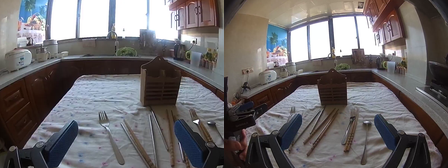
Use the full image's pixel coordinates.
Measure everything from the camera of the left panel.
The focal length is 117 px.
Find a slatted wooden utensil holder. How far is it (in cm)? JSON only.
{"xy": [160, 86], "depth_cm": 40.9}
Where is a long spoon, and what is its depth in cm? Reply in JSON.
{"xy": [211, 123], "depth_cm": 30.0}
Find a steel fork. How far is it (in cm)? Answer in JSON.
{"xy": [110, 134], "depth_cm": 28.8}
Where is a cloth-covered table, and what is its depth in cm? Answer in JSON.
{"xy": [97, 94], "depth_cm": 51.7}
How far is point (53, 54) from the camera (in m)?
1.506
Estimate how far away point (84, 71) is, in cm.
146.0
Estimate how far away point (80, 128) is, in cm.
30.2
